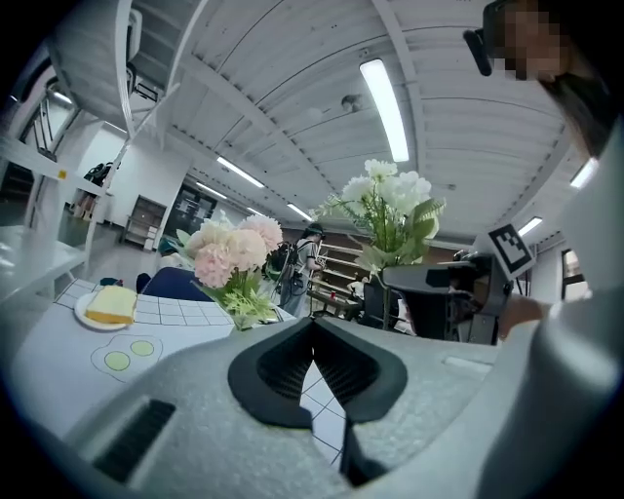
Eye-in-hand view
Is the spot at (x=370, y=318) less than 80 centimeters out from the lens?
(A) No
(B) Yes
(A) No
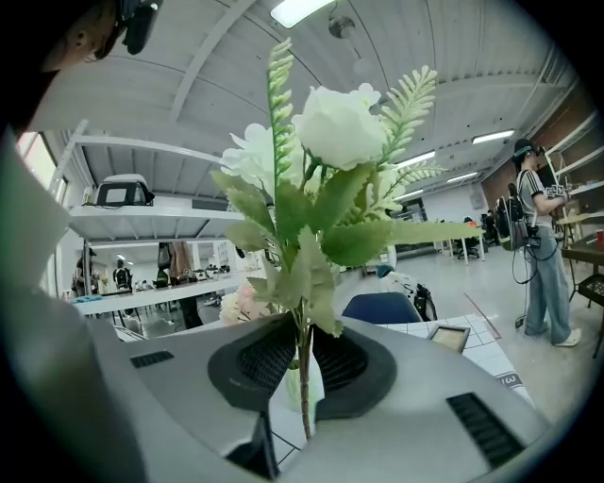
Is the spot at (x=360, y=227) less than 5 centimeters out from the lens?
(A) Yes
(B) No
(B) No
